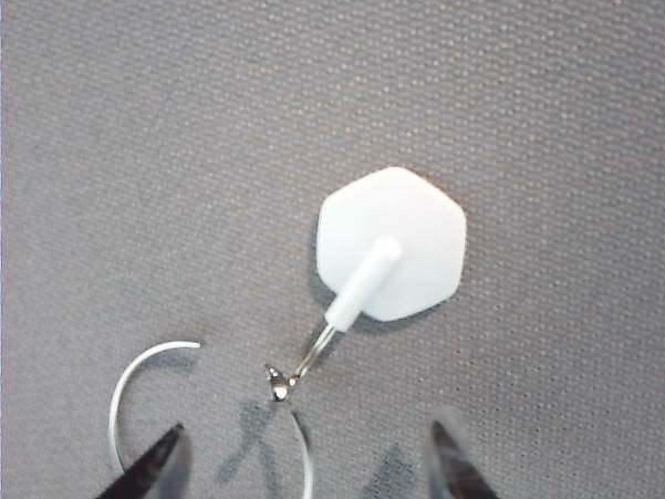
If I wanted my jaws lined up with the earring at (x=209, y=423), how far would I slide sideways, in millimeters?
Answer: Left 26 millimeters.
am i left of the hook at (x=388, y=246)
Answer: Yes.
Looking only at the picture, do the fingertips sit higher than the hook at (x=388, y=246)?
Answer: No.
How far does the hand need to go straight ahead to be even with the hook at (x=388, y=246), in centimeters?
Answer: 2.0 centimeters.
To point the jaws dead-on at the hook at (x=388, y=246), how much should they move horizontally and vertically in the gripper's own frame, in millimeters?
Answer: Right 14 millimeters / up 28 millimeters.
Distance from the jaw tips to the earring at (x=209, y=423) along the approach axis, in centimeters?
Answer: 1.3 centimeters.
